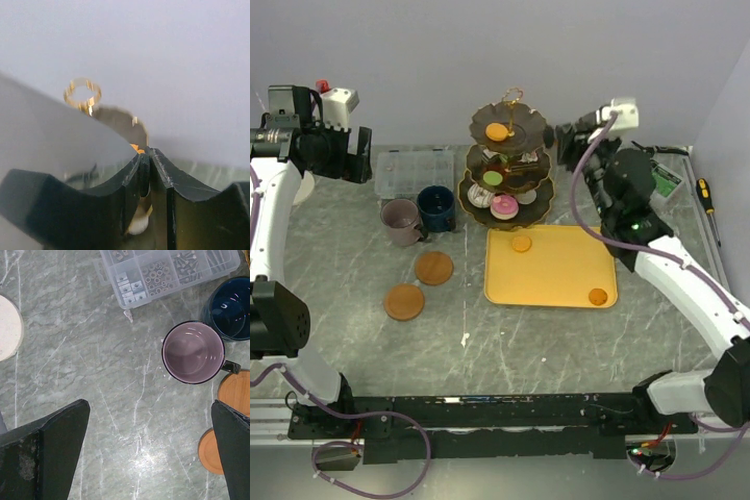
Taking depth into account, what's the distance between point (169, 421) and the mauve mug at (192, 351)? Tell me briefly.
Answer:
Approximately 13.2 cm.
distance camera the navy mug at (242, 307)
Tell me briefly.
Answer:
It's 35.7 cm away.
Tell me the distance from the viewpoint to the mauve mug at (192, 351). Tell me briefly.
Answer:
38.2 cm.
Say the depth of point (167, 373). Tell me briefly.
Answer:
It's about 39.5 cm away.
So how far away from us is point (169, 421) in this picture? Tell me briefly.
Answer:
Roughly 40.1 cm from the viewpoint.
Guess how far point (244, 398) is from the lens. Tell me briefly.
Answer:
I'd say 37.4 cm.
What distance is point (175, 445) from the camera at? Tell me briefly.
Answer:
It's roughly 40.3 cm from the lens.
How far is point (175, 445) away from the navy mug at (242, 307)? Tell me briefly.
Answer:
I'd say 26.9 cm.
